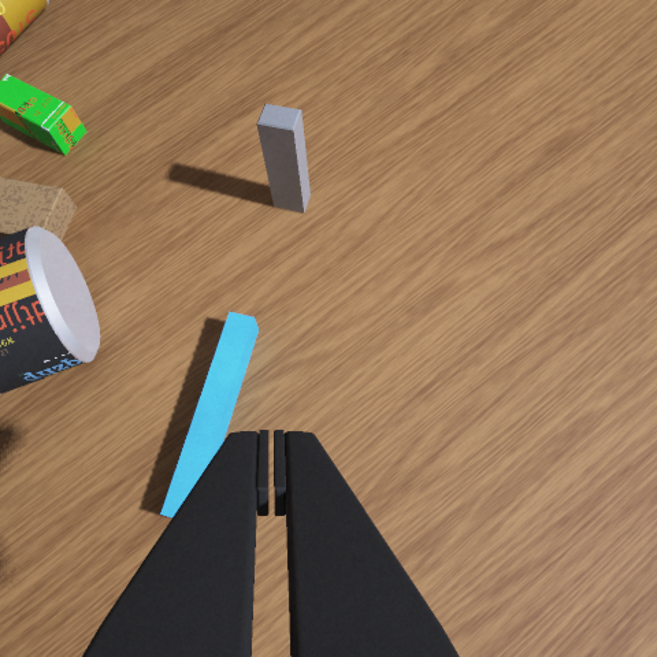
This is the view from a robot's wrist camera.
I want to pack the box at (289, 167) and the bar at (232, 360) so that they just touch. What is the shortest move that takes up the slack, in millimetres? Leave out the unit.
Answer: 78
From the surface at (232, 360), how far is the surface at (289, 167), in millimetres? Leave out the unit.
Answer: 106
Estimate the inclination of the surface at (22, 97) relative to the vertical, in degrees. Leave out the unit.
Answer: 90
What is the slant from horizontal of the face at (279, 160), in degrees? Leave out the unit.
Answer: 90
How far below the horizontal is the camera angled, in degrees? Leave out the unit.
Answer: 68
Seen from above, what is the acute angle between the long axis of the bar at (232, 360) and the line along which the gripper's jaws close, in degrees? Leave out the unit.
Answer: 74
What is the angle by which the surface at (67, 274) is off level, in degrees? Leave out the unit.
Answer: 90
